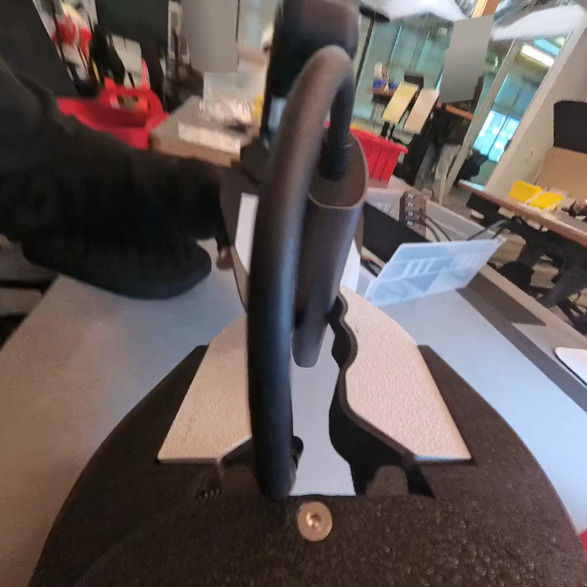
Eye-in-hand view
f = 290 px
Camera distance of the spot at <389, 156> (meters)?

I'd estimate 0.903 m.

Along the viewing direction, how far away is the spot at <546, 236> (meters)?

Estimated at 1.558 m.

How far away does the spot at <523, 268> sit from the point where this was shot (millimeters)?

It's 1913 mm away.

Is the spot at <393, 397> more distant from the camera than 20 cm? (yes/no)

no

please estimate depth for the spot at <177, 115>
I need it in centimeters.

It's 99.1 cm away.

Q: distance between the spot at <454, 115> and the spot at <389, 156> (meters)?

Straight line: 2.900 m.

